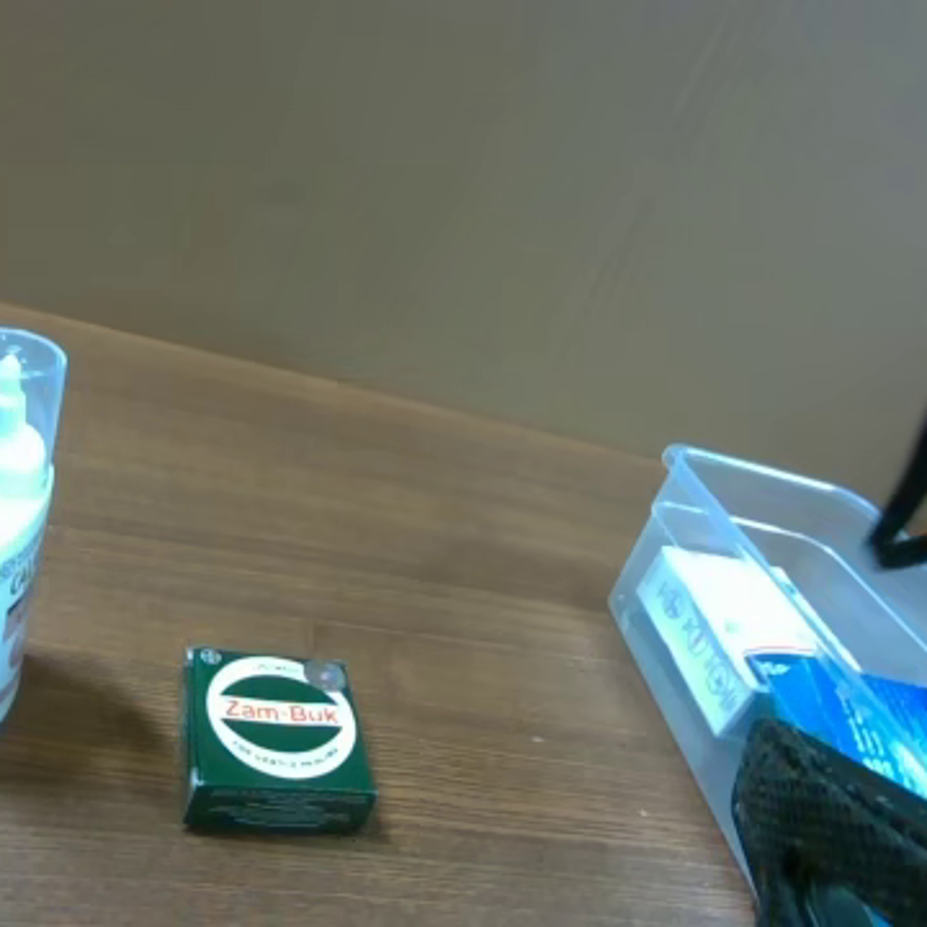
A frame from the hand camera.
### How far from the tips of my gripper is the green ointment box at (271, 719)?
0.208 meters

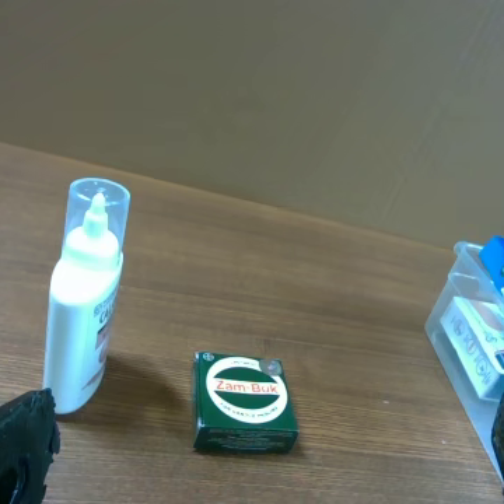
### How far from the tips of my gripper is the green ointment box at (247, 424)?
0.197 meters

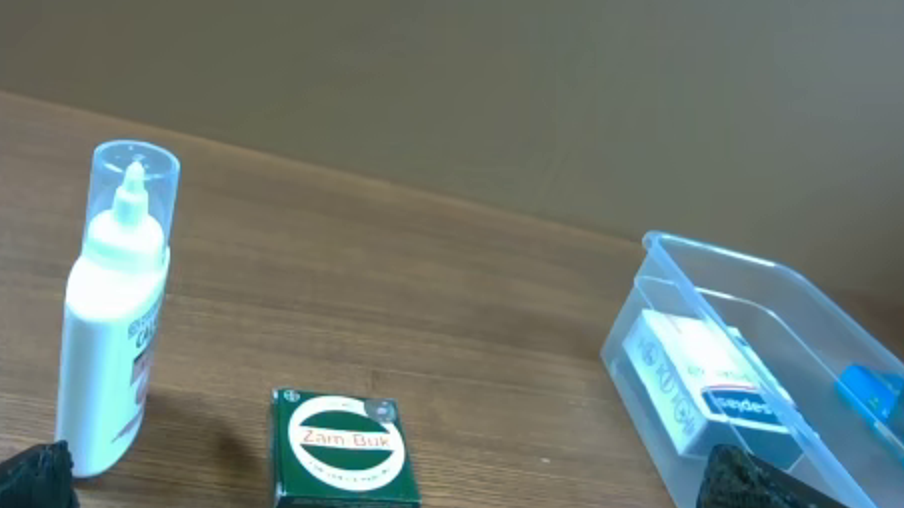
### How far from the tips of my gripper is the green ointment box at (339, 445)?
0.208 meters

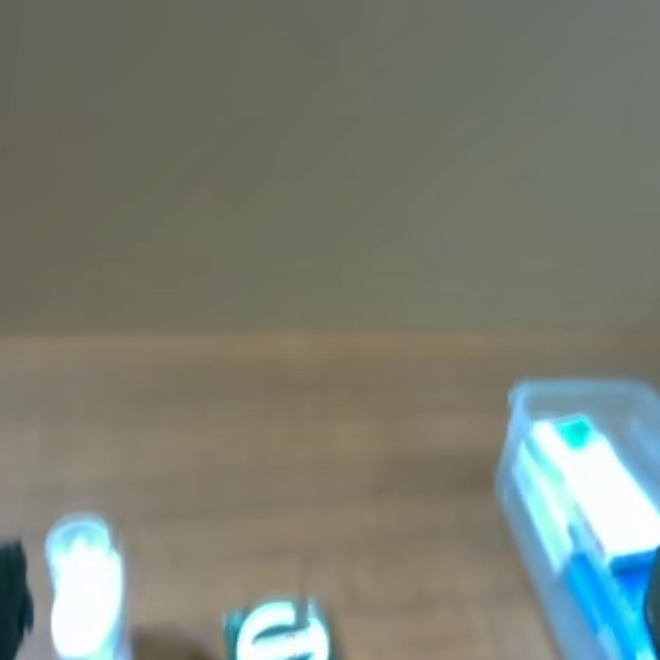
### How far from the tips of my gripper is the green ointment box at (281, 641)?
0.331 meters

